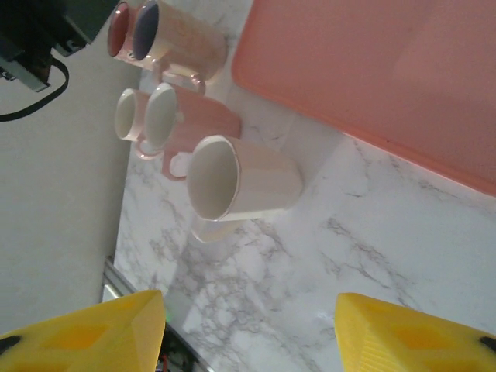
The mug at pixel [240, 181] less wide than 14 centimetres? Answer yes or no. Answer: yes
